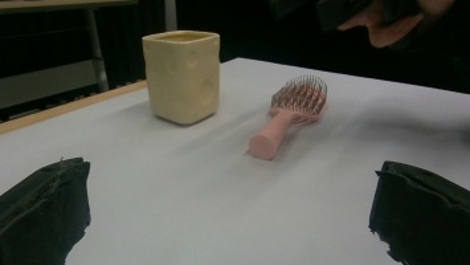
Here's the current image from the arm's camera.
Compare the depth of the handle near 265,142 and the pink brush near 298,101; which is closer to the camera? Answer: The handle.
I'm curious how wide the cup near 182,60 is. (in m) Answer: 0.097 meters.
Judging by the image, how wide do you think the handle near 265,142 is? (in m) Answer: 0.026 meters.
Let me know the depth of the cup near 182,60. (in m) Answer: 0.344 meters.
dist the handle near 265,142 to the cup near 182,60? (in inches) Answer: 5.5 inches.
